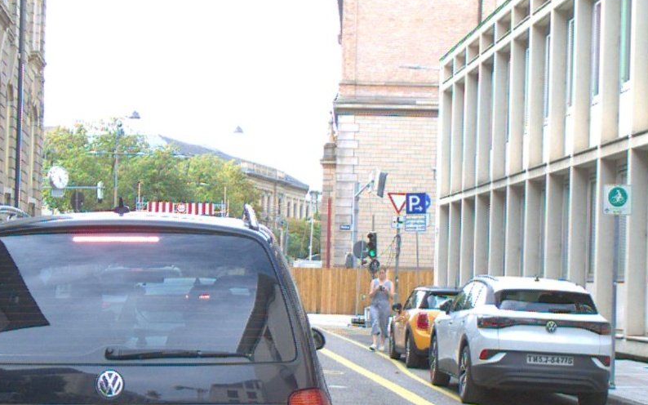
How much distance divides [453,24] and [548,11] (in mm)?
33383

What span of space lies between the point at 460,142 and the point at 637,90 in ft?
57.6

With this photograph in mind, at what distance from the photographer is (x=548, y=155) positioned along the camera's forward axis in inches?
1259

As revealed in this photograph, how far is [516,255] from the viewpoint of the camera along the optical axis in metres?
35.7

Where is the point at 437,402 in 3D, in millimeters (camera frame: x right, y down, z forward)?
(1431, 2432, 16835)

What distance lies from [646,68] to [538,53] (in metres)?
7.97

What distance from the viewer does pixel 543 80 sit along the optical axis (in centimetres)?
3395

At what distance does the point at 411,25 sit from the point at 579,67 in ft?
118

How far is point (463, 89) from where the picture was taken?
4380cm

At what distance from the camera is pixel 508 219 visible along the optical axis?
3576cm

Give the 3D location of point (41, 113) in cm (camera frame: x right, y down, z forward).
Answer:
(-1127, -338, 5193)

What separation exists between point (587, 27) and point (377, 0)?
36.2 m

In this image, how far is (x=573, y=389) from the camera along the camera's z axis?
16.8 m

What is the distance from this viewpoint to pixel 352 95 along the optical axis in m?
65.4

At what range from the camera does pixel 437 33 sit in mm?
65745

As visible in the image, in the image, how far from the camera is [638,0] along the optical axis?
2632 cm

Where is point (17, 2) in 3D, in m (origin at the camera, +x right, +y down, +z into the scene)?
(-10.75, -6.70, 45.85)

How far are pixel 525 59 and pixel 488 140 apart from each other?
168 inches
